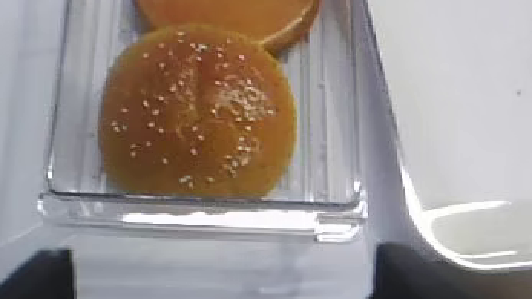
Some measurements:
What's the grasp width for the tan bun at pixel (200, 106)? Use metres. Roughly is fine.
0.09 metres
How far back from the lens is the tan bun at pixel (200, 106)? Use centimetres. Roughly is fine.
33 centimetres
